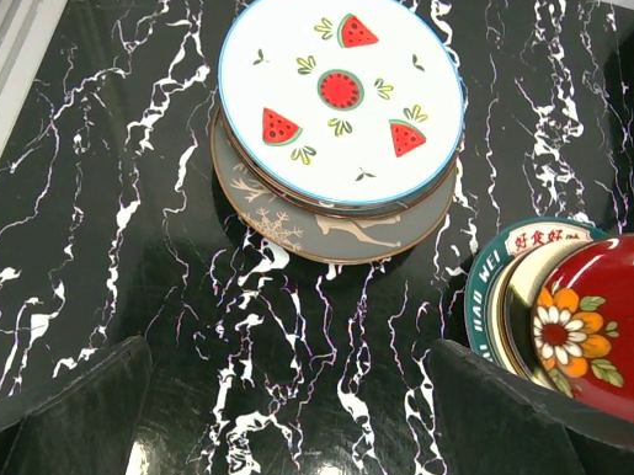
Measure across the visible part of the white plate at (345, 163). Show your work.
Actual size ≈ 20.2 cm
Edge pixels: (222, 97), (462, 97)
Apparent size = 462 − 222 = 240 px
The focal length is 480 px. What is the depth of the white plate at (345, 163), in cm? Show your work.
Depth = focal length × actual size ÷ apparent size = 480 × 20.2 ÷ 240 = 40.4 cm
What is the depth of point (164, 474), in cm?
33.6
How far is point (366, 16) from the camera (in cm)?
41.7
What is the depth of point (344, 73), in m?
0.405
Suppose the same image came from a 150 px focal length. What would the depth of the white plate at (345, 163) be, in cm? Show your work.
Depth = focal length × actual size ÷ apparent size = 150 × 20.2 ÷ 240 = 12.6 cm
